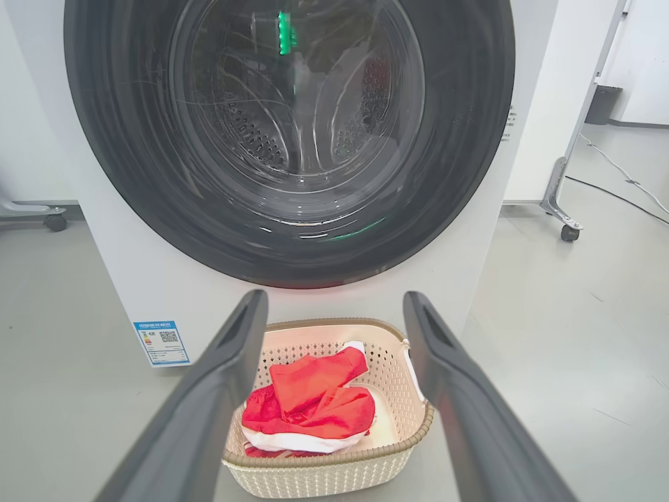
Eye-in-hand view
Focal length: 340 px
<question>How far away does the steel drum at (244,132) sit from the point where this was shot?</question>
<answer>456 mm or so.</answer>
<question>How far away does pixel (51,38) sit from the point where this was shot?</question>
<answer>351 mm or so.</answer>
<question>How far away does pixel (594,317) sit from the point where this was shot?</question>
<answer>790 mm or so.</answer>
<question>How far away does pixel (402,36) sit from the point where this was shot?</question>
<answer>383 mm or so.</answer>
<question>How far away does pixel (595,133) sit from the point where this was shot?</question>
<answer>2632 mm or so.</answer>
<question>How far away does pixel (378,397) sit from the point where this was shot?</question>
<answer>562 mm or so.</answer>
